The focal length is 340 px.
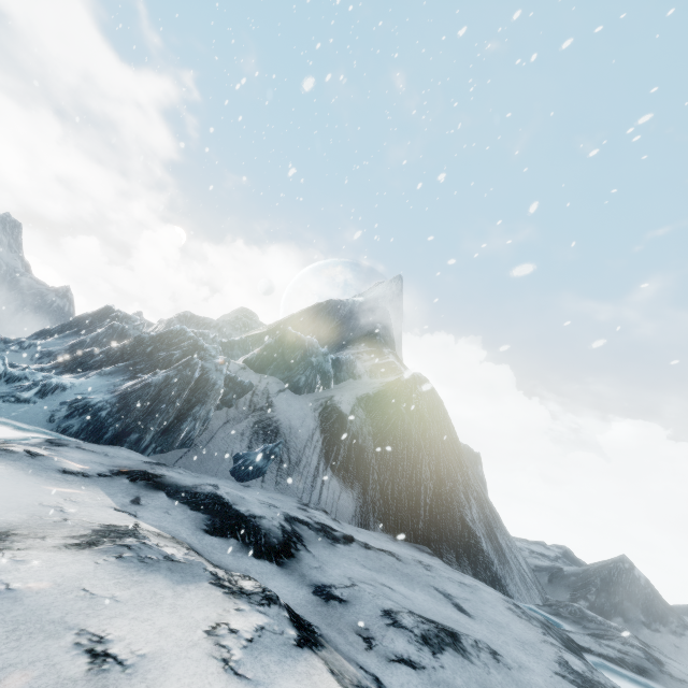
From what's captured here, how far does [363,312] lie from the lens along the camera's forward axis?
4666 cm

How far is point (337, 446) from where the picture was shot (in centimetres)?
1800

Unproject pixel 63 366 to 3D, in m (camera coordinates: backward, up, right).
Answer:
(-14.67, -0.94, -11.94)

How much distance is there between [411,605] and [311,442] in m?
10.8

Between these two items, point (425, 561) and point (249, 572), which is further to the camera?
point (425, 561)

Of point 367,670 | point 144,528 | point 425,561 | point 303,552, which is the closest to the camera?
point 367,670

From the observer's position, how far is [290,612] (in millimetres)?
4016

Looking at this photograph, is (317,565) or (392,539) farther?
(392,539)

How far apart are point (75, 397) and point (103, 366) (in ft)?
9.87

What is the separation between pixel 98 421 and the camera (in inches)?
478

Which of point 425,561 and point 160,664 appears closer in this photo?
point 160,664

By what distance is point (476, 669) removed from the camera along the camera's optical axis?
5.21 meters

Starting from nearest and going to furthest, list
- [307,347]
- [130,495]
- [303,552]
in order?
1. [130,495]
2. [303,552]
3. [307,347]

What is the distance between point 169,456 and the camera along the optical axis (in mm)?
13352

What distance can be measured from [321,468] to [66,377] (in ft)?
37.5

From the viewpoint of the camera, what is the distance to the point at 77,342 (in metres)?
24.0

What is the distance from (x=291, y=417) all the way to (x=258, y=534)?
11390 mm

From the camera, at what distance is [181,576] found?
12.5 feet

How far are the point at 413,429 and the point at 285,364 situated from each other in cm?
943

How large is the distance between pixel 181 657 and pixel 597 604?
1073 inches

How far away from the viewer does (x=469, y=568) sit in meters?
15.4

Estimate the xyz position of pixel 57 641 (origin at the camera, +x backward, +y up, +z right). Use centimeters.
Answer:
(-239, -206, -199)

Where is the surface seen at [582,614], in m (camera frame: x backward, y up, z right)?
(-15.45, -12.15, 10.70)
